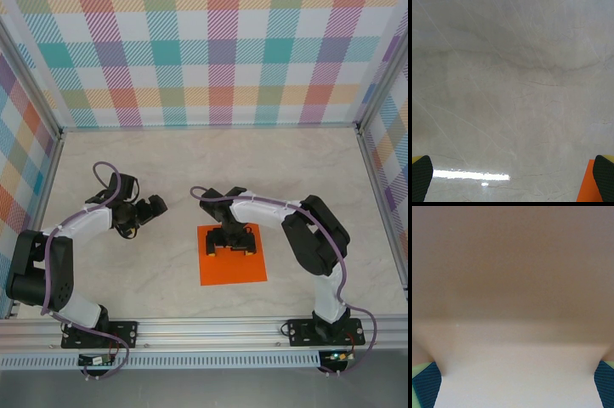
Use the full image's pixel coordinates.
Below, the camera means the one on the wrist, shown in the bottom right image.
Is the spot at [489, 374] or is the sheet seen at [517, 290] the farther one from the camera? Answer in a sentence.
Measured from the camera, the farther of the spot at [489, 374] and the sheet seen at [517, 290] is the spot at [489, 374].
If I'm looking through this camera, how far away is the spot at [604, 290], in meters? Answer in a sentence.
In this image, the depth of the spot at [604, 290] is roughly 0.064 metres.
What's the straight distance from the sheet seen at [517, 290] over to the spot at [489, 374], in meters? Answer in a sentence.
The distance from the sheet seen at [517, 290] to the spot at [489, 374] is 0.056 metres.
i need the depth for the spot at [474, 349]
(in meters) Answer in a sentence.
The distance between the camera and the spot at [474, 349] comes out to 0.083 metres.
